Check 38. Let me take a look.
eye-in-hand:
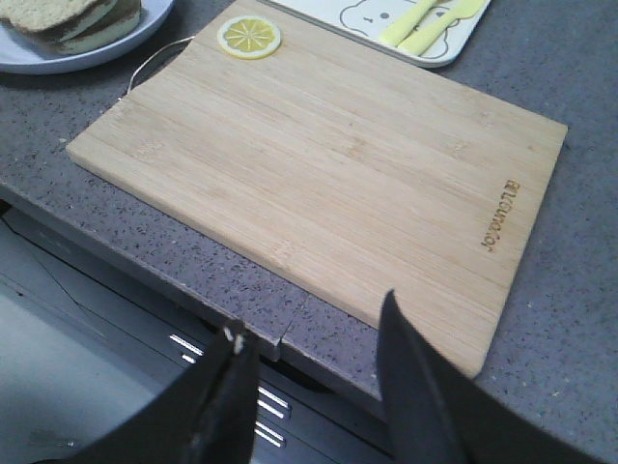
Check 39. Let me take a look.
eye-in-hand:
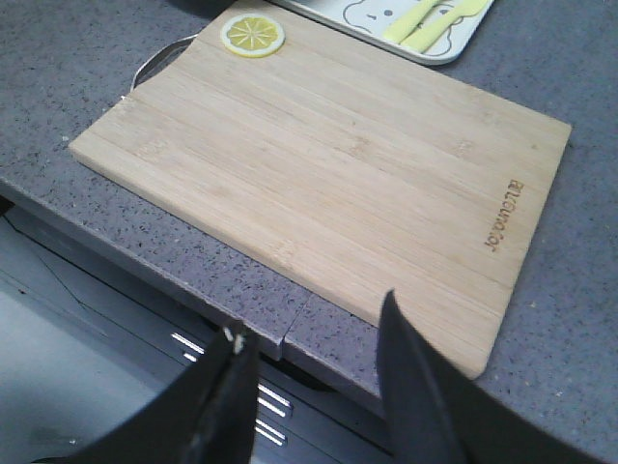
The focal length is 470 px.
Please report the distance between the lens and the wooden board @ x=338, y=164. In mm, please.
It's 366 mm away.
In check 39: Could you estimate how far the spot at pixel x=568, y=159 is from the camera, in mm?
That's 402 mm.
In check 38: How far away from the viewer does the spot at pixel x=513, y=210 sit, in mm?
Looks like 353 mm.
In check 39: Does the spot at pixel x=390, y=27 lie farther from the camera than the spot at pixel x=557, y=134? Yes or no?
Yes.
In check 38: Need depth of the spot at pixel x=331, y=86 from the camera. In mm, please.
Roughly 414 mm from the viewpoint.
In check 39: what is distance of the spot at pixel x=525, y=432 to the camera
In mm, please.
Depth: 67 mm.
